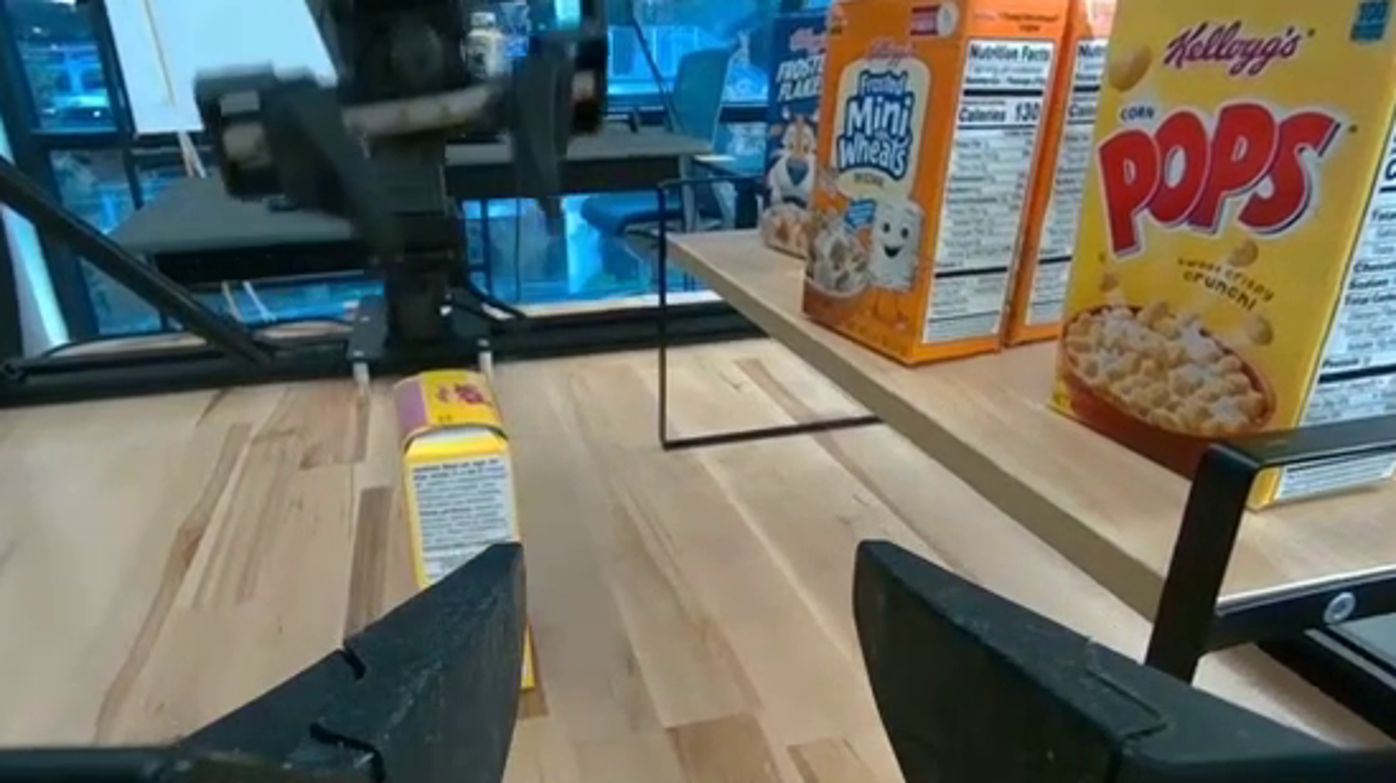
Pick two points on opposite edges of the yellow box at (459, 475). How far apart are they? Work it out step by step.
True size ~ 3.8 cm
Edges: (406, 482), (509, 470)
Apparent size = sqrt((509 - 406)**2 + (482 - 470)**2) = 104 px
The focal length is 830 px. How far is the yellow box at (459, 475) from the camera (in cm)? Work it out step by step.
Depth = focal length * true size / apparent size = 830 * 3.8 / 104 = 30.3 cm
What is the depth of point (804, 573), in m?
0.438
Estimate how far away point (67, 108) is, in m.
3.105
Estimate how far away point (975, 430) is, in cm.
24.4
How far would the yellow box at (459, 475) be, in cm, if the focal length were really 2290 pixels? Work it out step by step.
Depth = focal length * true size / apparent size = 2290 * 3.8 / 104 = 83.7 cm
